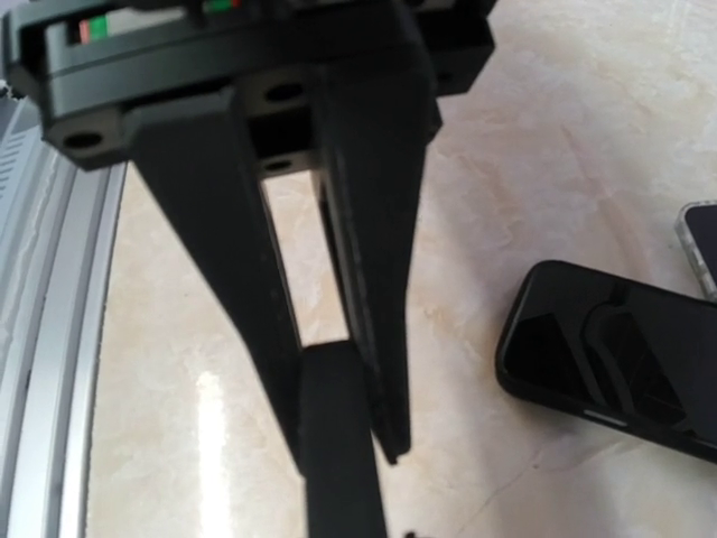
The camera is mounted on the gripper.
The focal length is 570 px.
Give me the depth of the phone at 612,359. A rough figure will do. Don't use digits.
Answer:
nine inches
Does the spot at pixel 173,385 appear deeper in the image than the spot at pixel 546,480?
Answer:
yes
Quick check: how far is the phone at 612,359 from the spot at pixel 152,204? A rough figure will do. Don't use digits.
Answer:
eleven inches
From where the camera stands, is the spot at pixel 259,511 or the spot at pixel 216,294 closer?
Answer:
the spot at pixel 216,294
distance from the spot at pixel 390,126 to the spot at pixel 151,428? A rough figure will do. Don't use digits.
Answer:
nine inches
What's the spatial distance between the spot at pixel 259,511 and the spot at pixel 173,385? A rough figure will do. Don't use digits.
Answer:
three inches
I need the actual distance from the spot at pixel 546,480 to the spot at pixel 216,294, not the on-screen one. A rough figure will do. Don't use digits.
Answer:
seven inches
